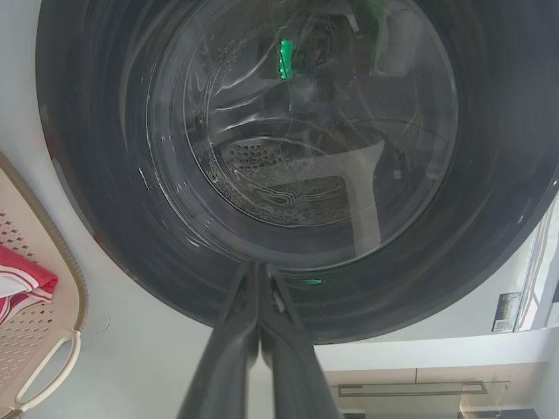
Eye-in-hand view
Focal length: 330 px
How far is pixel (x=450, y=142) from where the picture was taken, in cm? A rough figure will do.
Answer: 30 centimeters.
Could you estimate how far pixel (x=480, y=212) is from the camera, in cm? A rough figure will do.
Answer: 30 centimeters.
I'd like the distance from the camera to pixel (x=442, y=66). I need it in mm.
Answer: 284 millimeters.
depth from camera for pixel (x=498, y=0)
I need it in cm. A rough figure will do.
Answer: 23 centimeters.
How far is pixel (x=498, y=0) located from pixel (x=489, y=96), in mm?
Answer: 69 millimeters.
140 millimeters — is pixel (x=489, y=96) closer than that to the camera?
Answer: No.
